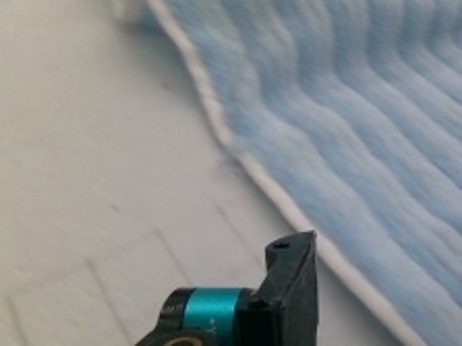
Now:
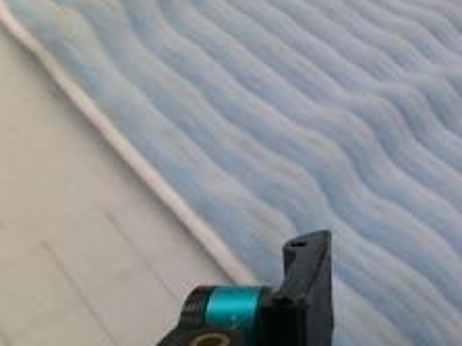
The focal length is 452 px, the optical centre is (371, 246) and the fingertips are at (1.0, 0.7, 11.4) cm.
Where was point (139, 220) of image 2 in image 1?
[248, 215]
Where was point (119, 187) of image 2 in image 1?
[228, 181]
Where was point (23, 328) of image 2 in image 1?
[137, 315]
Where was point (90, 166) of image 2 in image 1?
[201, 159]
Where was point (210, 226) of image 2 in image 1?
[317, 227]
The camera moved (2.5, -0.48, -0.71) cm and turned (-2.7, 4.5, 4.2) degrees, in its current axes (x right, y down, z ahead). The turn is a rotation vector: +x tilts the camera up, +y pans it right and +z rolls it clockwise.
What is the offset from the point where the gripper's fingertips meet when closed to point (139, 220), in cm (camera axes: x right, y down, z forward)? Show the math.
In image 1: (248, 215)
Lens distortion: small
Corrected for the turn = (248, 215) rotated by (2.7, -4.5, -4.2) degrees = (206, 203)
Disparity in x = 206 - 139 = 67 px
Pixels from centre = 206 - 371 = -165 px
Depth = (focal length * move right - pixels from centre * move ahead) / disparity = (452 * 2.5 - (-165) * (-0.71)) / 67 = (1130 - 117.15) / 67 = 1012.85 / 67 = 15.1 cm
Right of the camera = (x - centre x) * depth / focal length = (139 - 371) * 15.1 / 452 = -7.8 cm
Down from the camera = (y - centre y) * depth / focal length = (220 - 246) * 15.1 / 452 = -0.9 cm
Offset = (right, down, depth) - fingertips = (-7.8, -0.9, 15.1) - (1.0, 0.7, 11.4) = (-8.8, -1.6, 3.7) cm
Would closing now pinch that exact spot? no
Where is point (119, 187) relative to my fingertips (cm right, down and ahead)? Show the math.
In image 1: (228, 181)
Lens distortion: small
Corrected for the turn = (228, 181) rotated by (2.7, -4.5, -4.2) degrees = (181, 169)
Disparity in x = 181 - 119 = 62 px
Pixels from centre = 181 - 371 = -190 px
Depth = (focal length * move right - pixels from centre * move ahead) / disparity = (452 * 2.5 - (-190) * (-0.71)) / 62 = (1130 - 134.9) / 62 = 995.1 / 62 = 16.1 cm
Right of the camera = (x - centre x) * depth / focal length = (119 - 371) * 16.1 / 452 = -9.0 cm
Down from the camera = (y - centre y) * depth / focal length = (187 - 246) * 16.1 / 452 = -2.1 cm
Offset = (right, down, depth) - fingertips = (-9.0, -2.1, 16.1) - (1.0, 0.7, 11.4) = (-10.0, -2.8, 4.7) cm
Would closing now pinch that exact spot? no
